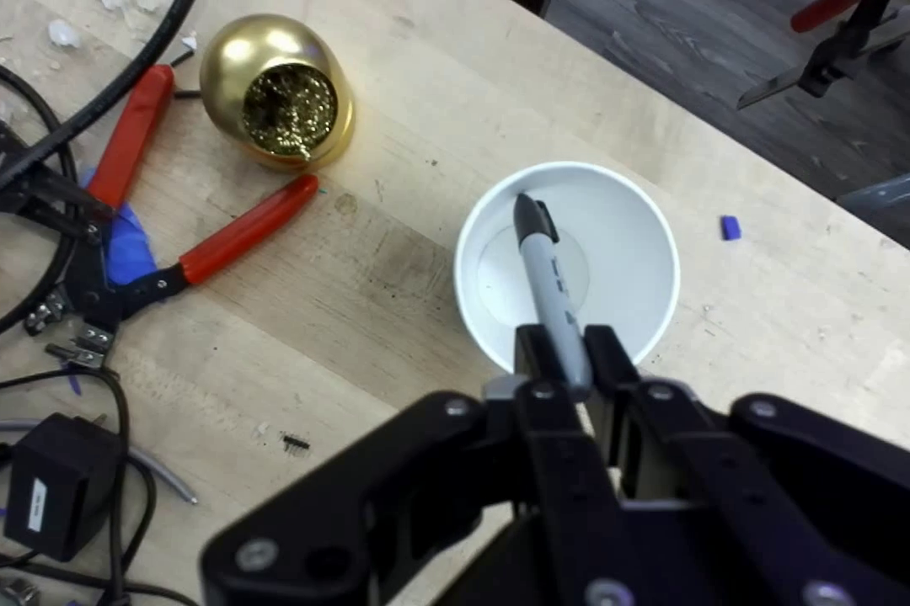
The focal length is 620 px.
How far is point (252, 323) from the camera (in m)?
0.347
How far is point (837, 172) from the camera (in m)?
1.294
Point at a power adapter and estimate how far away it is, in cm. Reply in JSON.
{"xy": [68, 453], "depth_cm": 30.2}
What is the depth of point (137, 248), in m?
0.340
